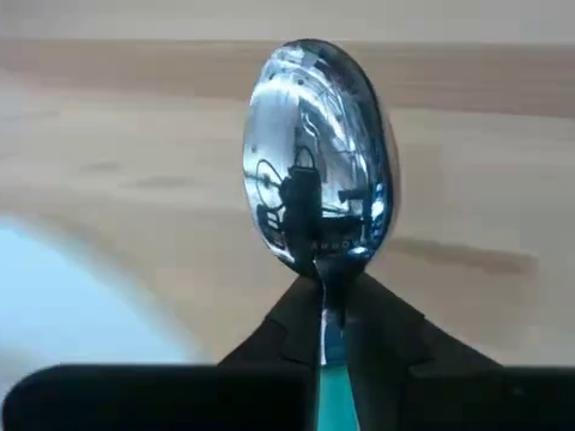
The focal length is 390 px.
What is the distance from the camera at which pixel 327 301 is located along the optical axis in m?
0.092

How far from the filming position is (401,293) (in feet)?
0.596

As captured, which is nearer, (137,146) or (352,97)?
(352,97)

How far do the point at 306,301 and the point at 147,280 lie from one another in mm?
163

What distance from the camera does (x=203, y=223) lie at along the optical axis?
20.8cm

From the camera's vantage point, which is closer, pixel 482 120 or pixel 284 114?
pixel 284 114

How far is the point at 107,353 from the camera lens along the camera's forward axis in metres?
0.228

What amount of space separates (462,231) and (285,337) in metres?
0.134

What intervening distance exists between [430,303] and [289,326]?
130 mm

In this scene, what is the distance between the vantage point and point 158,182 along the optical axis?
214 millimetres

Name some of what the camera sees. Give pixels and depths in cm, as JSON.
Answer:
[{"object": "teal spoon", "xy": [320, 180], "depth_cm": 9.0}]

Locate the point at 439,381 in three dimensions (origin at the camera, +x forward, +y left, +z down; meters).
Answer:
(0.047, -0.019, 0.020)

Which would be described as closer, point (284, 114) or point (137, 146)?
point (284, 114)

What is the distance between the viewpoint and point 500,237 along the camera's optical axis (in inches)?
6.63

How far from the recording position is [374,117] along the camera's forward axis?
8.9cm

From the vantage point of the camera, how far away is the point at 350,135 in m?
0.087

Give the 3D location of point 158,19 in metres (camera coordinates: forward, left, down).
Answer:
(0.208, 0.069, -0.105)

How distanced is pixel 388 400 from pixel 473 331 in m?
0.132
